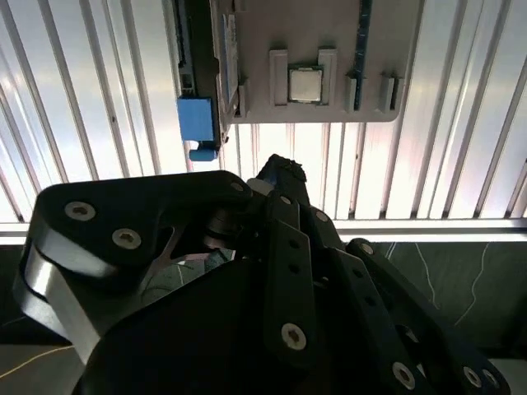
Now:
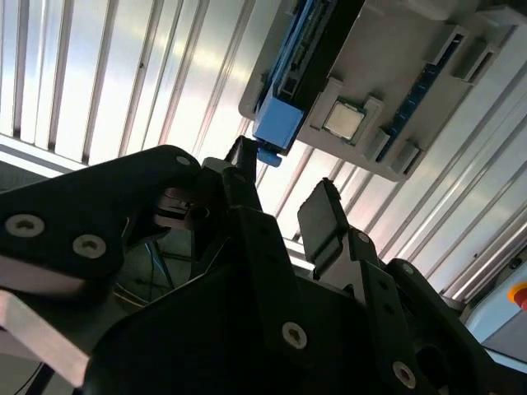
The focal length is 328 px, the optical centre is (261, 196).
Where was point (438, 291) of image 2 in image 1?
[503, 214]
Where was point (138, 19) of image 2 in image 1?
[89, 81]
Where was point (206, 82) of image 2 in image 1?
[170, 111]
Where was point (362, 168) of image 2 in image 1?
[350, 122]
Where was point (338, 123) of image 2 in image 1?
[302, 90]
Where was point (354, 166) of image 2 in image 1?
[342, 124]
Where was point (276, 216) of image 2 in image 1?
hidden
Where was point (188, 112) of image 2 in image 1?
[167, 142]
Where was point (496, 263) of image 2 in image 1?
out of view
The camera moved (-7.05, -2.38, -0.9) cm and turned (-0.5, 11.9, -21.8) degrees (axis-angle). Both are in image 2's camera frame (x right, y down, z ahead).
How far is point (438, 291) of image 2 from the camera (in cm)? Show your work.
In image 1: (503, 214)
Lens distortion: small
Corrected for the turn = (503, 214) rotated by (0.5, -11.9, 21.8) degrees = (392, 276)
Parallax in x = 392 − 438 = -46 px
Pixels from centre = 392 − 261 = 131 px
Depth = (focal length × move right − pixels from centre × move ahead) ÷ parallax = (328 × (-7.05) − 131 × (-0.9)) ÷ (-46) = (-2312.4 − (-117.9)) ÷ (-46) = -2194.5 ÷ (-46) = 47.7 cm
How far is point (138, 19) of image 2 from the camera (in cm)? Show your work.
In image 1: (89, 81)
Lens distortion: small
Corrected for the turn = (89, 81) rotated by (0.5, -11.9, 21.8) degrees = (58, -14)
Parallax in x = 58 − 138 = -80 px
Pixels from centre = 58 − 261 = -203 px
Depth = (focal length × move right − pixels from centre × move ahead) ÷ parallax = (328 × (-7.05) − (-203) × (-0.9)) ÷ (-80) = (-2312.4 − 182.7) ÷ (-80) = -2495.1 ÷ (-80) = 31.2 cm
